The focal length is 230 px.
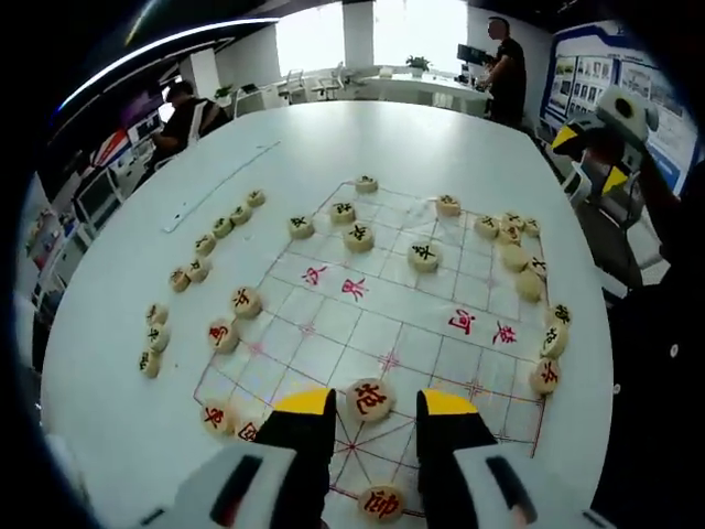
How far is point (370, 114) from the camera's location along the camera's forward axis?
50.5cm

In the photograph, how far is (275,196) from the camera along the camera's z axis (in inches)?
10.72

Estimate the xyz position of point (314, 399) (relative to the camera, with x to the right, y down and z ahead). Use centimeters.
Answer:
(-2.5, 5.3, 9.6)

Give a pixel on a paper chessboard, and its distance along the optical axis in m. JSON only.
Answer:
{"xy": [364, 332], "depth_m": 0.163}

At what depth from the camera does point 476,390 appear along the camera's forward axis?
0.437ft

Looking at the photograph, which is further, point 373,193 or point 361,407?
point 373,193

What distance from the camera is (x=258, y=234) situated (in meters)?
0.23

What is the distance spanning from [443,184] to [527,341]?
8.63 inches

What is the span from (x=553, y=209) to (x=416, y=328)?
300 millimetres

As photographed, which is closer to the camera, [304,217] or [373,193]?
[304,217]

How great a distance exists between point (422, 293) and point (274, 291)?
12.2cm

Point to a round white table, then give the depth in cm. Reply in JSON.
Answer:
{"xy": [442, 144], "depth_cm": 36.5}

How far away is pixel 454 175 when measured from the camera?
0.29 meters

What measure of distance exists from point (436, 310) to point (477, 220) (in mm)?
114

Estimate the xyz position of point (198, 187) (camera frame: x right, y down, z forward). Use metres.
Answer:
(-0.328, -0.185, 0.327)

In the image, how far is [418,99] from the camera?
2.16m

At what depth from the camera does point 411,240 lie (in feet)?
0.70

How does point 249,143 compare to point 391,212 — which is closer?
point 391,212

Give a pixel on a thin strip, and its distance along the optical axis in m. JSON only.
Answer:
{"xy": [220, 187], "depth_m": 0.310}

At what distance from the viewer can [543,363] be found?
127 millimetres
